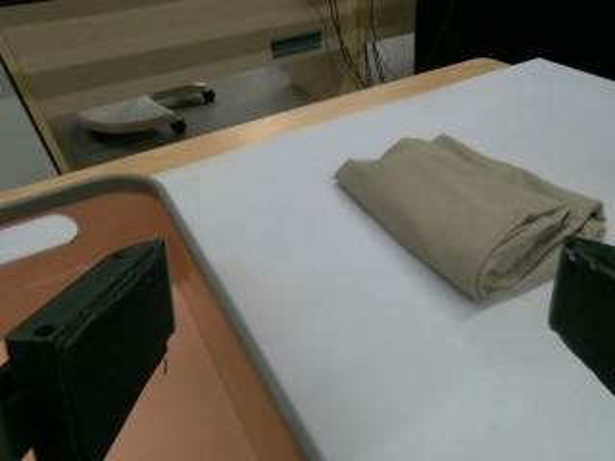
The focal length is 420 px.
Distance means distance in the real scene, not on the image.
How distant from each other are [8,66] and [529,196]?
1.355 m

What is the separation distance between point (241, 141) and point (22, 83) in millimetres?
1025

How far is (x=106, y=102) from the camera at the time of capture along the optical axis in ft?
4.360

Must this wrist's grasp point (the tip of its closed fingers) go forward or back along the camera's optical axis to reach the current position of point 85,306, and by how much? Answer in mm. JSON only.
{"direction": "back", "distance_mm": 47}

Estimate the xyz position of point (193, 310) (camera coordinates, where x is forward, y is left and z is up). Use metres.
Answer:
(0.267, 0.073, -0.051)

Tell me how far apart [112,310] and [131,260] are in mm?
14

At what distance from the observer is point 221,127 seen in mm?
1855

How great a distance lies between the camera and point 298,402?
0.768ft

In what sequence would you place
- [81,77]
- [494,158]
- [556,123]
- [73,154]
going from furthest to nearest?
[73,154] → [81,77] → [556,123] → [494,158]

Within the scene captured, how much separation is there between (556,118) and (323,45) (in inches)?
49.76

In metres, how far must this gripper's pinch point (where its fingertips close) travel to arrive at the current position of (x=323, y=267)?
0.202

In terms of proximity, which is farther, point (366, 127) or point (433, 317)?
point (366, 127)

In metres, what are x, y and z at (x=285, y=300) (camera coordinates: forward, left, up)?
(0.292, 0.015, -0.049)

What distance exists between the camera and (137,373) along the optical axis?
0.077 metres

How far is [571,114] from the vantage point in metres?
0.490

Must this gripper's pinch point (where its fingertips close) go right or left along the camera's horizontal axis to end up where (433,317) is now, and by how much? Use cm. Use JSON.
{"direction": "right", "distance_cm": 7.1}

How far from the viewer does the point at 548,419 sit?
0.716ft

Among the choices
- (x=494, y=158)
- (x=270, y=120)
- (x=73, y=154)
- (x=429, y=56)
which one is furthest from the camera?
(x=73, y=154)

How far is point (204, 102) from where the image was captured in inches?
81.50

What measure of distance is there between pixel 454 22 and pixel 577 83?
94.4 cm

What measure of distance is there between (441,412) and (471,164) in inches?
8.75

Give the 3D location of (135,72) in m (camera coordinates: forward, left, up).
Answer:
(1.325, 0.544, 0.502)

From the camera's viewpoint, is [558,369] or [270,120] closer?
[558,369]

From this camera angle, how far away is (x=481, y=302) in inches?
11.05

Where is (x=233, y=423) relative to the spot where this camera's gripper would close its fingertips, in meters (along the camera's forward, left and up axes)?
(0.111, 0.052, -0.096)

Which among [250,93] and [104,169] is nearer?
[104,169]

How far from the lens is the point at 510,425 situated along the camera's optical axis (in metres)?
0.217
